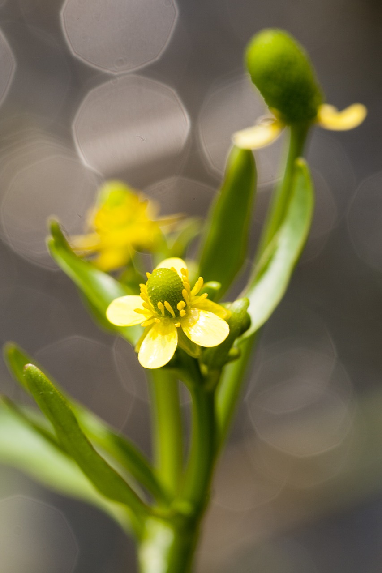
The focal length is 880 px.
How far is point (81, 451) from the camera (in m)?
0.068
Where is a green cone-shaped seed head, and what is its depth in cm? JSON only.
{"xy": [283, 75], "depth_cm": 8.1}
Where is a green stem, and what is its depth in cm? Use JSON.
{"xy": [283, 186], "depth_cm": 8.2}
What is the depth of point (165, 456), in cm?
8.3
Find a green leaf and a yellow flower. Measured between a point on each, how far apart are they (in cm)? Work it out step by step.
Green leaf: at (281, 251), depth ≈ 7.5 cm
Yellow flower: at (277, 125), depth ≈ 8.3 cm
Offset in the image plane ≈ 1.2 cm
Depth offset = 8.3 - 7.5 = 0.8 cm
Straight-line distance = √(offset in the image plane² + depth offset²) = √(1.2² + 0.8²) = 1.4 cm
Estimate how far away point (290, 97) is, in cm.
8.2
